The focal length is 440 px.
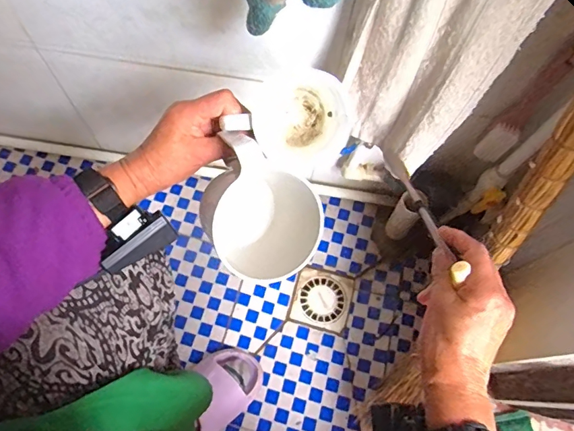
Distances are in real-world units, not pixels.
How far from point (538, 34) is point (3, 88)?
2.783ft

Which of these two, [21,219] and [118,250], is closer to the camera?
[21,219]

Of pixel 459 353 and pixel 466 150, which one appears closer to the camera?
pixel 459 353

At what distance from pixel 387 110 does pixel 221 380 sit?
19.46 inches

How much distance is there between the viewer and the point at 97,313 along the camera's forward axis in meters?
0.414

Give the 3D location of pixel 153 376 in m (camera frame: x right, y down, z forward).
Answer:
(-0.137, 0.165, 0.451)

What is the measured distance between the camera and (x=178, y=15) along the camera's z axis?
1.851 feet

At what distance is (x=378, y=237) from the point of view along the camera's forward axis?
0.904 m

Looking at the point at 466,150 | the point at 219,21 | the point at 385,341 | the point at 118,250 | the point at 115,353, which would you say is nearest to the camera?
the point at 118,250

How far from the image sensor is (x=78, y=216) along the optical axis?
35.9 cm

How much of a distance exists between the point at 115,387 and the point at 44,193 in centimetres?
19.3

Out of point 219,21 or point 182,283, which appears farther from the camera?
point 182,283

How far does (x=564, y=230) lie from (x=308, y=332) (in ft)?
1.520

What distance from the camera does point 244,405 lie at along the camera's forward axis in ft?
2.442

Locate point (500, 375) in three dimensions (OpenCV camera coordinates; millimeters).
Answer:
(354, 265, 749)

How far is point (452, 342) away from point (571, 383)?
391 mm

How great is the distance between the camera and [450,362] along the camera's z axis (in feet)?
1.105

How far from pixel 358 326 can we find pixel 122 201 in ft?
1.930

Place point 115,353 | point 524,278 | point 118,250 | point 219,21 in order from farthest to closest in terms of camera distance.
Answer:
1. point 524,278
2. point 219,21
3. point 115,353
4. point 118,250

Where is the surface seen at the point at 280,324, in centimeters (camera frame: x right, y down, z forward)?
(-1.3, 20.9, 84.9)

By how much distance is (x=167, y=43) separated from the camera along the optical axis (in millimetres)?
611

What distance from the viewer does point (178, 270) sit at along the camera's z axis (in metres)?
0.849

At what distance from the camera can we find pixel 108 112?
0.816 metres
